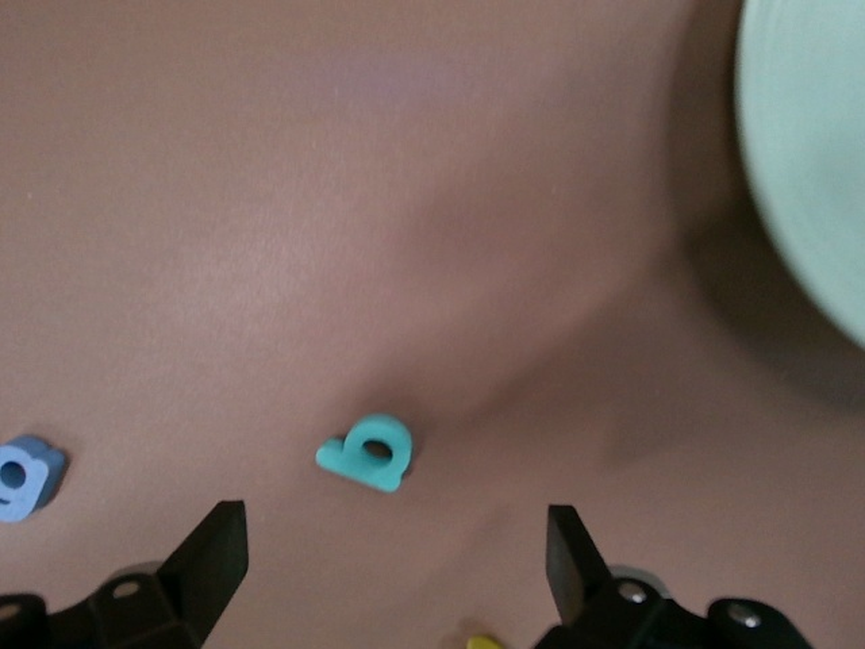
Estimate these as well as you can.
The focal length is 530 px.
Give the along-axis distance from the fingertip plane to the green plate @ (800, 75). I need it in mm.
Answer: 5 mm
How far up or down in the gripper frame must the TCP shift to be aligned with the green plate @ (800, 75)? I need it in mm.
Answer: up: 135 mm
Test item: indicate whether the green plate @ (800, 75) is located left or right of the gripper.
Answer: right
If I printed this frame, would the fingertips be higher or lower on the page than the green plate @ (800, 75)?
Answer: lower
